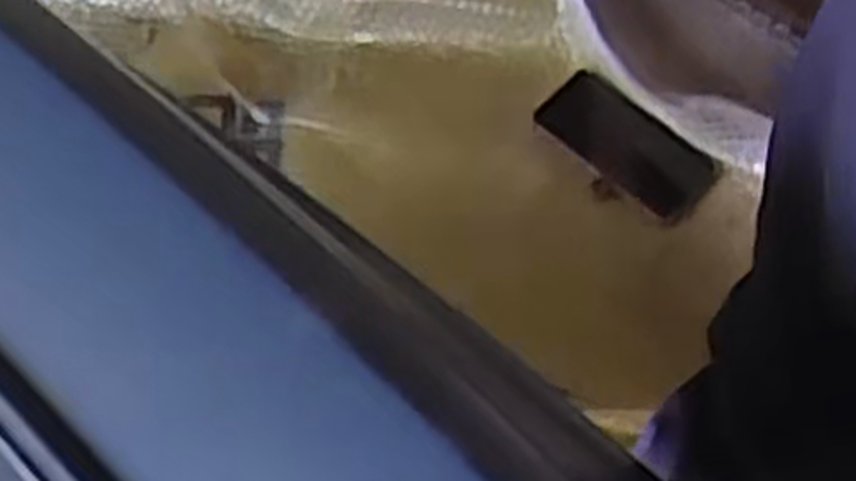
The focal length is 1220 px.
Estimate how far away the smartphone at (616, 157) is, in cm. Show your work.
Opposite edges: (553, 93), (701, 203)
Actual span parallel to the image plane ~ 16.0 cm
Apparent span = sqrt((701 - 553)**2 + (203 - 93)**2) = 184 px
Distance from the camera = focal length * actual span / apparent span = 1220 * 16.0 / 184 = 106.1 cm
